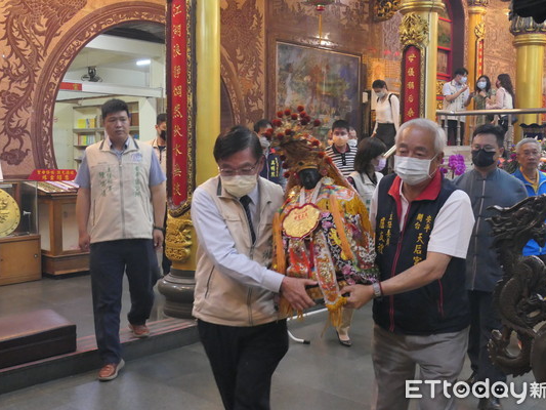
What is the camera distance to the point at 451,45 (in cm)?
1398

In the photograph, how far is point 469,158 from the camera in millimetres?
8972

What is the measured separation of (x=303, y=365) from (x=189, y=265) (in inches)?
56.2

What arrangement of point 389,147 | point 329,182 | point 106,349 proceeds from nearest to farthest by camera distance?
point 329,182 → point 106,349 → point 389,147

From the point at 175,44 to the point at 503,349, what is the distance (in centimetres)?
375

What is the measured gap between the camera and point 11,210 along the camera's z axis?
6544mm

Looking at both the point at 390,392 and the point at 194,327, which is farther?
the point at 194,327

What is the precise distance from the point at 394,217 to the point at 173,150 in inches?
125

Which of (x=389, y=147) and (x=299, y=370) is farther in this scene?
(x=389, y=147)

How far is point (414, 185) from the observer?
89.1 inches

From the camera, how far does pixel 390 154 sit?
7.43 meters

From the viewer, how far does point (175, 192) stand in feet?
17.1

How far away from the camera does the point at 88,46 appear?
10.4m

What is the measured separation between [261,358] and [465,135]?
1056 cm

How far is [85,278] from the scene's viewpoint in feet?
22.3

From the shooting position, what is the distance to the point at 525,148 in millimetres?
4176

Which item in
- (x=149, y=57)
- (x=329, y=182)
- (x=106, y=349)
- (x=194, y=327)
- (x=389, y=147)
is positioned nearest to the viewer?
(x=329, y=182)

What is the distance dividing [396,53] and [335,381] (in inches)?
363

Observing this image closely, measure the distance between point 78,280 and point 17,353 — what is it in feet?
9.69

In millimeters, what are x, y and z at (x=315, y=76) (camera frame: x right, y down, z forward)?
(704, -2154, 10496)

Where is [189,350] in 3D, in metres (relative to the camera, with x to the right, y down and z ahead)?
(-0.61, 1.05, 4.57)

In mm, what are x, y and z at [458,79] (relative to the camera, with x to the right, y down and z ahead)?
(3039, -2057, 10226)

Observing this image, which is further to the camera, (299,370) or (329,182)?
(299,370)
